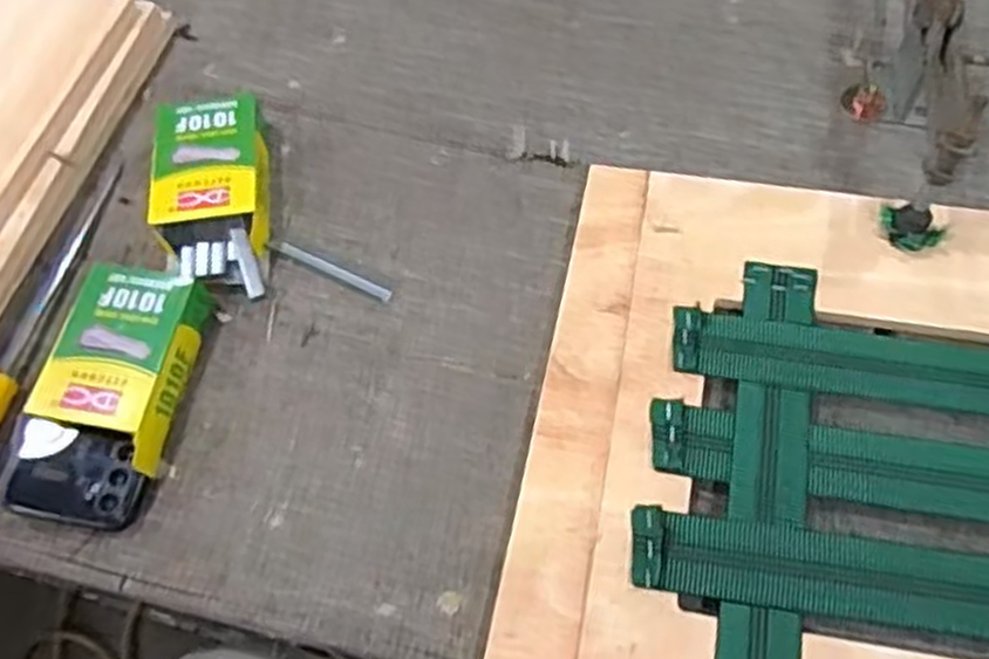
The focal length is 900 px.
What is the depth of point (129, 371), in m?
0.568
